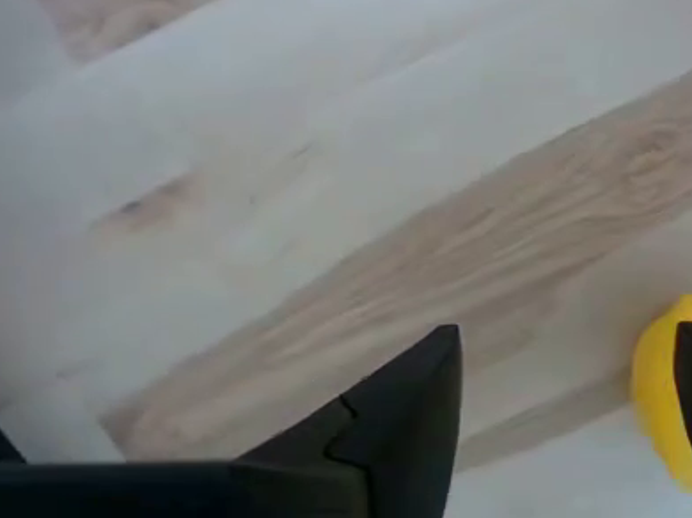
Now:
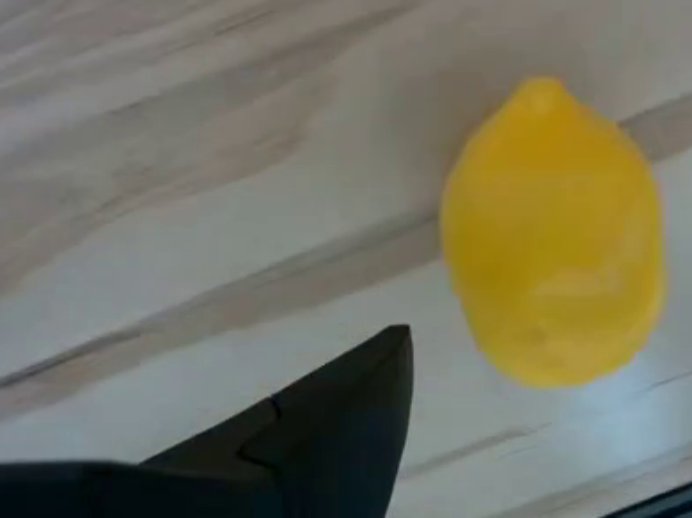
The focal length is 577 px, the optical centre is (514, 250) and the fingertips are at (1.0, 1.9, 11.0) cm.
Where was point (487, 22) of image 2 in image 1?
[650, 258]
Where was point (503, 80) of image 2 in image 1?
[660, 291]
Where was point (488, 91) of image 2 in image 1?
[652, 298]
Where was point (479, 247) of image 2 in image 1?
[660, 399]
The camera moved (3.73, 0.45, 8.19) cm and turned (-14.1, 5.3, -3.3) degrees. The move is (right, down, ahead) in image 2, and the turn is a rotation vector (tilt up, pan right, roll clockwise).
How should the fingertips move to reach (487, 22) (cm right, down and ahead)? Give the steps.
Match in image 1: (650, 258)
Lens distortion: small
With the camera's turn undone = (650, 258) rotated by (14.1, -5.3, 3.3) degrees = (601, 121)
Disparity in x = 601 − 487 = 114 px
Pixels from centre = 601 − 514 = 87 px
Depth = (focal length × move right − pixels from centre × move ahead) / disparity = (577 × 3.73 − 87 × 8.19) / 114 = (2152.21 − 712.53) / 114 = 1439.68 / 114 = 12.6 cm
Right of the camera = (x − centre x) × depth / focal length = (487 − 514) × 12.6 / 577 = -0.6 cm
Down from the camera = (y − centre y) × depth / focal length = (22 − 250) × 12.6 / 577 = -5.0 cm
Offset = (right, down, depth) − fingertips = (-0.6, -5.0, 12.6) − (1.0, 1.9, 11.0) = (-1.6, -6.9, 1.6) cm
Between the fingers? no
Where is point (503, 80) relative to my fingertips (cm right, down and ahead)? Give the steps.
Match in image 1: (660, 291)
Lens distortion: small
With the camera's turn undone = (660, 291) rotated by (14.1, -5.3, 3.3) degrees = (607, 155)
Disparity in x = 607 − 503 = 104 px
Pixels from centre = 607 − 514 = 93 px
Depth = (focal length × move right − pixels from centre × move ahead) / disparity = (577 × 3.73 − 93 × 8.19) / 104 = (2152.21 − 761.67) / 104 = 1390.54 / 104 = 13.4 cm
Right of the camera = (x − centre x) × depth / focal length = (503 − 514) × 13.4 / 577 = -0.3 cm
Down from the camera = (y − centre y) × depth / focal length = (80 − 250) × 13.4 / 577 = -3.9 cm
Offset = (right, down, depth) − fingertips = (-0.3, -3.9, 13.4) − (1.0, 1.9, 11.0) = (-1.3, -5.8, 2.4) cm
Between the fingers? no
